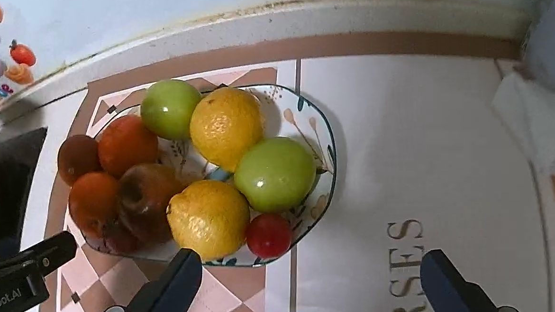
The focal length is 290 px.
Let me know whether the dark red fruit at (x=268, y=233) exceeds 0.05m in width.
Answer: no
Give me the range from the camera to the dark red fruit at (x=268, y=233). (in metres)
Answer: 0.185m.
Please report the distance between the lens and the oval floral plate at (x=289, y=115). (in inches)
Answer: About 10.0in from the camera.
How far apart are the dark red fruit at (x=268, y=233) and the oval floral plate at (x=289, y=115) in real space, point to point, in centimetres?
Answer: That's roughly 11.2cm.
